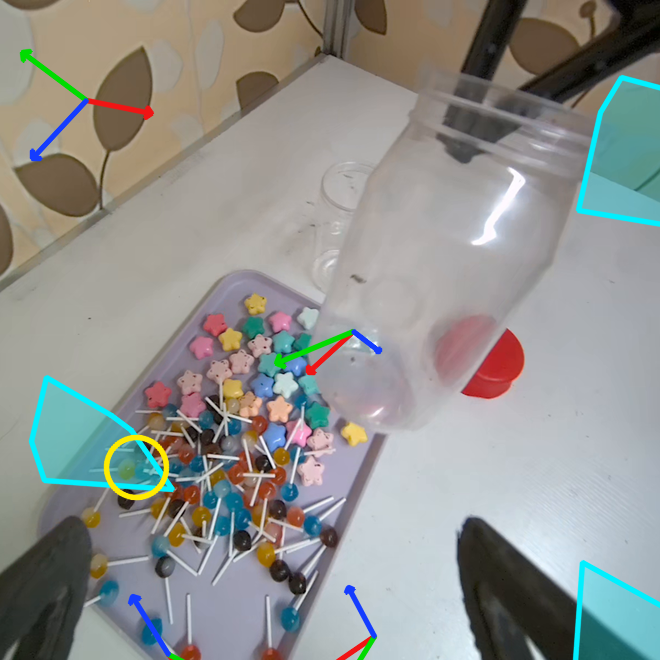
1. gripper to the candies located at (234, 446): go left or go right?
Should be left.
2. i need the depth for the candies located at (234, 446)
The depth is 33.0 cm.
